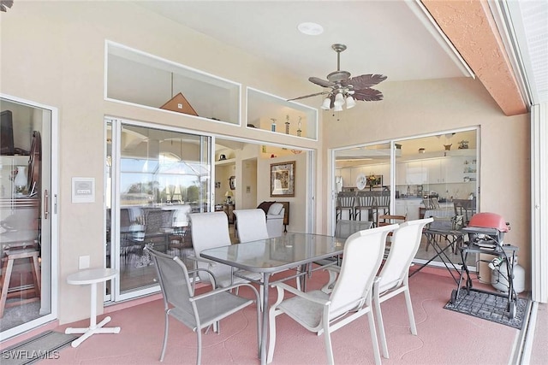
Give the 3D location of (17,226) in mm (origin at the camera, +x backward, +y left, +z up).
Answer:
(-2727, 2318, -395)

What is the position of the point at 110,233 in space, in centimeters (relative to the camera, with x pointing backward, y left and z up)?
(-321, 174, -55)

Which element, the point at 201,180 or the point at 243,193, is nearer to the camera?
the point at 201,180

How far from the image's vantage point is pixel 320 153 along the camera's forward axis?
5.74 metres

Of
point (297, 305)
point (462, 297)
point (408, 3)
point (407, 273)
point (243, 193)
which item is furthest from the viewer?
point (243, 193)

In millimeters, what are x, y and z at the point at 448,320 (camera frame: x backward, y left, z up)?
(-2840, -1640, -1306)

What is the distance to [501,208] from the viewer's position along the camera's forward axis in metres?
3.80

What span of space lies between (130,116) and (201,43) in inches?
54.8

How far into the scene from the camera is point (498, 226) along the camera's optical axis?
314 cm

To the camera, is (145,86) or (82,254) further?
(145,86)

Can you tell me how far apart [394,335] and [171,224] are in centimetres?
276

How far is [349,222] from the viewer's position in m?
4.17

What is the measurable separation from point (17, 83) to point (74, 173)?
0.84 metres

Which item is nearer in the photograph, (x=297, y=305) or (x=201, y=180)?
(x=297, y=305)

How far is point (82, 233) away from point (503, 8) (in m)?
3.66

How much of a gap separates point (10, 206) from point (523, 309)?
503 cm

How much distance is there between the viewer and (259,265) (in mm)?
2129

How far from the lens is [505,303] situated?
10.7ft

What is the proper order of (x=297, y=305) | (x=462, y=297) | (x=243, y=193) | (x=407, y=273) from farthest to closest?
(x=243, y=193) → (x=462, y=297) → (x=407, y=273) → (x=297, y=305)

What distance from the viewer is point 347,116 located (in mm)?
5422

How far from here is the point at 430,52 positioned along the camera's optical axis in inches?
134

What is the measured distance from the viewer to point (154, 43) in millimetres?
3455

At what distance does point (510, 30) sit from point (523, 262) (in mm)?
3008
